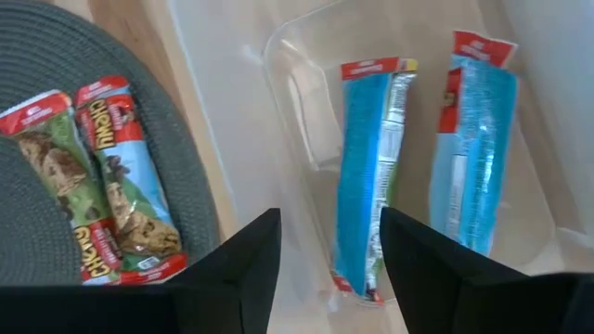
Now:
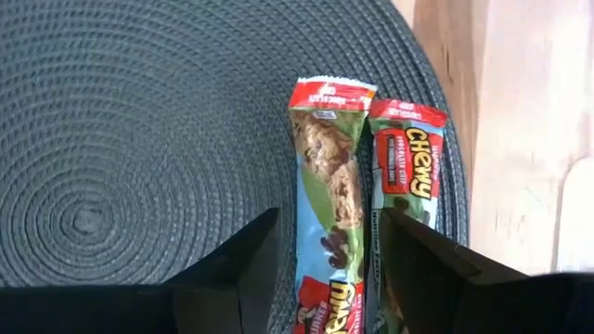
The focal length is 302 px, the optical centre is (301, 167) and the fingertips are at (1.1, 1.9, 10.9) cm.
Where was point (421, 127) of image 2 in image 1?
[104, 96]
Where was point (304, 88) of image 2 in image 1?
[13, 118]
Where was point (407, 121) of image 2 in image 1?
[97, 96]
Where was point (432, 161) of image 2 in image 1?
[111, 118]
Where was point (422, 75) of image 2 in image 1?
[111, 52]
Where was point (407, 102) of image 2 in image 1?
[96, 82]
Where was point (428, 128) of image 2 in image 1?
[110, 93]
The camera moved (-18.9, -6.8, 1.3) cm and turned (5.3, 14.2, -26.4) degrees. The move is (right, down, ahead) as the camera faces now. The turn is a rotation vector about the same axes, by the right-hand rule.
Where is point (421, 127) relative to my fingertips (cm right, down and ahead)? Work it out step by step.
Same point in image 1: (104, 96)
Lens distortion: small
With the camera's turn undone = (104, 96) rotated by (-5.3, -14.2, 26.4) degrees = (47, 1)
Parallax in x = 47 − 421 = -374 px
Pixels from centre = 47 − 301 = -254 px
Depth = (focal length × move right − pixels from centre × move ahead) ÷ parallax = (302 × (-18.9) − (-254) × 1.3) ÷ (-374) = (-5707.8 − (-330.2)) ÷ (-374) = -5377.6 ÷ (-374) = 14.4 cm
Right of the camera = (x − centre x) × depth ÷ focal length = (421 − 301) × 14.4 ÷ 302 = 5.7 cm
Down from the camera = (y − centre y) × depth ÷ focal length = (127 − 167) × 14.4 ÷ 302 = -1.9 cm
Offset = (right, down, depth) − fingertips = (5.7, -1.9, 14.4) − (1.1, 1.9, 10.9) = (4.6, -3.8, 3.5) cm
Between the fingers? no
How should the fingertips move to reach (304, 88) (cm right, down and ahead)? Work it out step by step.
Same point in image 1: (13, 118)
Lens distortion: small
With the camera's turn undone = (13, 118) rotated by (-5.3, -14.2, 26.4) degrees = (-90, -42)
Parallax in x = -90 − 304 = -394 px
Pixels from centre = -90 − 301 = -391 px
Depth = (focal length × move right − pixels from centre × move ahead) ÷ parallax = (302 × (-18.9) − (-391) × 1.3) ÷ (-394) = (-5707.8 − (-508.3)) ÷ (-394) = -5199.5 ÷ (-394) = 13.2 cm
Right of the camera = (x − centre x) × depth ÷ focal length = (304 − 301) × 13.2 ÷ 302 = 0.1 cm
Down from the camera = (y − centre y) × depth ÷ focal length = (88 − 167) × 13.2 ÷ 302 = -3.5 cm
Offset = (right, down, depth) − fingertips = (0.1, -3.5, 13.2) − (1.1, 1.9, 10.9) = (-1.0, -5.4, 2.3) cm
Between the fingers? no
